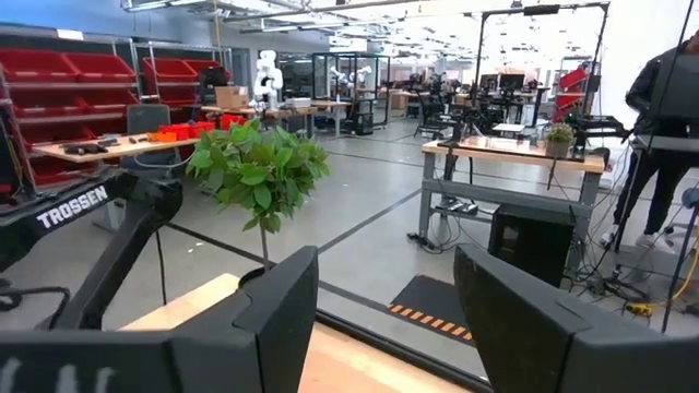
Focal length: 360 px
From the camera, how far is the spot at column 554, row 144? Answer in a sentence.
Answer: The picture puts the spot at column 554, row 144 at a depth of 7.2 ft.
Give an estimate of the distance between the spot at column 554, row 144 and the spot at column 390, row 254. Answer in a sentence.
Answer: The spot at column 390, row 254 lies at a distance from the spot at column 554, row 144 of about 4.3 ft.
Estimate the camera's range to the spot at column 115, row 218. Answer in a sentence.
Answer: The z-distance from the camera to the spot at column 115, row 218 is 9.8 ft.
